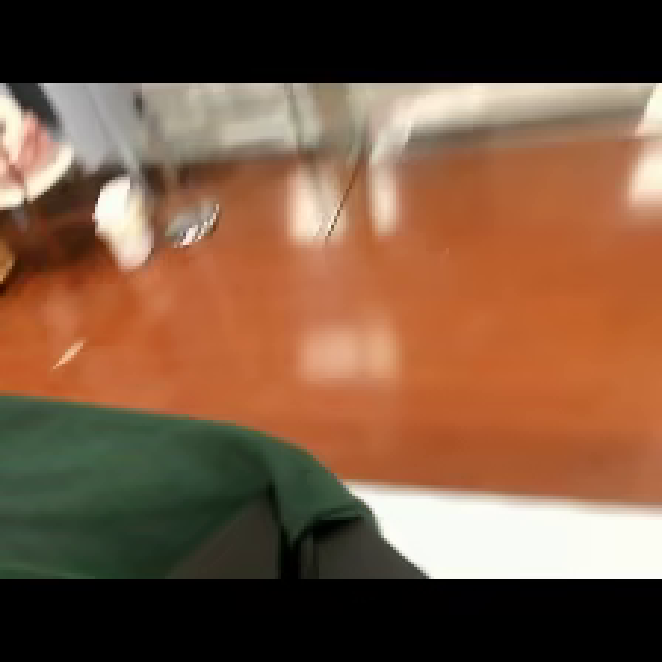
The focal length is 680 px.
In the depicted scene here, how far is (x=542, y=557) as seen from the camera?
2.312ft

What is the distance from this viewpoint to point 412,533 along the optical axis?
2.501 feet

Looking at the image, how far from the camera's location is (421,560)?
0.737m

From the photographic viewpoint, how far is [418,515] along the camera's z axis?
77.7 centimetres

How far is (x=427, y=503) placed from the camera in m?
0.787

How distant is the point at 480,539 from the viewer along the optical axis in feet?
2.412

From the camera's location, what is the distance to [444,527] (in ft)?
2.486

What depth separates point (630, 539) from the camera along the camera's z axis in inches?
27.59

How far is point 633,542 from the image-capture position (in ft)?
2.287
